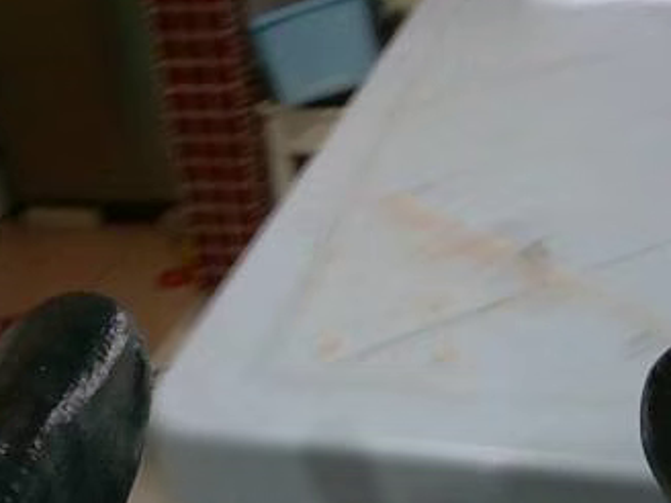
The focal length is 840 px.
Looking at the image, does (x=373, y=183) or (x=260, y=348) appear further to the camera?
(x=373, y=183)

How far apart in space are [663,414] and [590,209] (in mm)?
292

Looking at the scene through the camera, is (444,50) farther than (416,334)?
Yes

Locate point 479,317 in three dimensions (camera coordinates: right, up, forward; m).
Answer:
(0.053, -0.025, 0.305)

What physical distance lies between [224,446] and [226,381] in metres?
0.031

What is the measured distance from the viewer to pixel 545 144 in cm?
45.5

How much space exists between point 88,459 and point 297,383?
0.661 feet

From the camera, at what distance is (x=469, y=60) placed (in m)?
0.618

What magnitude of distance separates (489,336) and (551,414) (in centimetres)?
4.7

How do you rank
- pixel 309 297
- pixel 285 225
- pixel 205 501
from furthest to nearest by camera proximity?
pixel 285 225 > pixel 309 297 > pixel 205 501

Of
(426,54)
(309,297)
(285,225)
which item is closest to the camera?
(309,297)

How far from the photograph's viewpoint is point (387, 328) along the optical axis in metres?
0.304

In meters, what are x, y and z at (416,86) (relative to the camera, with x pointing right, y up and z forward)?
(0.054, 0.109, 0.567)

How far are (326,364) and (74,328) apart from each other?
202 mm

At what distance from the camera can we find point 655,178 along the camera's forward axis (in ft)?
1.319

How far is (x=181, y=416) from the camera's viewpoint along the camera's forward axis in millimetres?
268

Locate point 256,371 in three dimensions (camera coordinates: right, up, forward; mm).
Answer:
(-28, -42, 287)

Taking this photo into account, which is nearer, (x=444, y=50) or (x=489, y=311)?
(x=489, y=311)

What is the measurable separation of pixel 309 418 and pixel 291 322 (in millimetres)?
59

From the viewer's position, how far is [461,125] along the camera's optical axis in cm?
48.9

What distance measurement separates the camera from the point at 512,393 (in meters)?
0.264

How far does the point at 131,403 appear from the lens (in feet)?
0.311

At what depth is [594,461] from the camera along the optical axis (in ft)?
0.762
